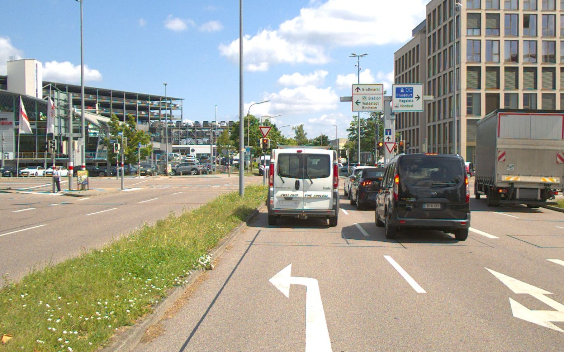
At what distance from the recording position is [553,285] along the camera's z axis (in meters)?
7.65

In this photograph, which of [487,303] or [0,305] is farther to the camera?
[487,303]

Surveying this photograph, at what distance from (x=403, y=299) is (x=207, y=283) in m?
2.57

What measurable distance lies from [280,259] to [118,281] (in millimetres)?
3435

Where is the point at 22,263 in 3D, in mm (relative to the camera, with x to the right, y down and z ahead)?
(-4141, 1330, 9496)

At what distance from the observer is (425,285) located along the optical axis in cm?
763

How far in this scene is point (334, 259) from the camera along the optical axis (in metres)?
9.93

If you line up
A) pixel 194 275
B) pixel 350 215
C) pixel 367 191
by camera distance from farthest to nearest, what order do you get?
pixel 367 191 → pixel 350 215 → pixel 194 275

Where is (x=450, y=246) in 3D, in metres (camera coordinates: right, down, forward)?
(3.38, 1.35, 11.47)

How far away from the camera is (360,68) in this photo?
228ft

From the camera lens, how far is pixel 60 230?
48.2ft

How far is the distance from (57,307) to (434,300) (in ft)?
13.5

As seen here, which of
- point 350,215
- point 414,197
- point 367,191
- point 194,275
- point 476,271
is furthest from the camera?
point 367,191

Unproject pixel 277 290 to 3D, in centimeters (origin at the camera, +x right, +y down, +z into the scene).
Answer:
(-6, 136, 726)

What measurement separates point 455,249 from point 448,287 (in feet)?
13.0

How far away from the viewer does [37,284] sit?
21.9ft

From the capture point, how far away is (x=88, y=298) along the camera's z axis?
19.4 ft

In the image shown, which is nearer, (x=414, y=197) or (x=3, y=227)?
(x=414, y=197)

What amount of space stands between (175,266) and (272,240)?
5.03 metres

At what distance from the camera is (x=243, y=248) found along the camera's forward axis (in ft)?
36.4

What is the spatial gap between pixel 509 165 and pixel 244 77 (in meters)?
10.8

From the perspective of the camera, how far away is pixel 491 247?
11.5m

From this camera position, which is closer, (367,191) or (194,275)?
(194,275)
